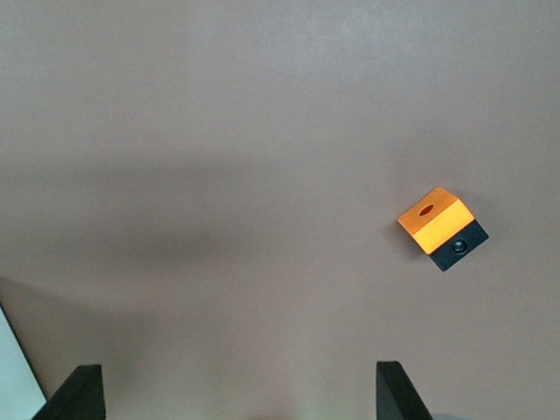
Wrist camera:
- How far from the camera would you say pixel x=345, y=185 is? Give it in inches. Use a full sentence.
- Measured from the camera, pixel x=345, y=185 is 24.7 inches away.
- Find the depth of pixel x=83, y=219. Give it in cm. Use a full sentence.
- Looking through the camera, pixel x=83, y=219 is about 63.3 centimeters away.
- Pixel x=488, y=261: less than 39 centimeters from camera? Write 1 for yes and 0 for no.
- 0
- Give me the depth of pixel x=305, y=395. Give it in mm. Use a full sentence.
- In this image, the depth of pixel x=305, y=395 is roughly 712 millimeters.
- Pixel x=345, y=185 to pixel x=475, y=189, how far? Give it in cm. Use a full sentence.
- The estimated distance from pixel x=475, y=189 to pixel x=345, y=185 is 17.5 centimeters.
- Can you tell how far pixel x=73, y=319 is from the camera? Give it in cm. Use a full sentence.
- In this image, the depth of pixel x=73, y=319 is roughly 67.1 centimeters.
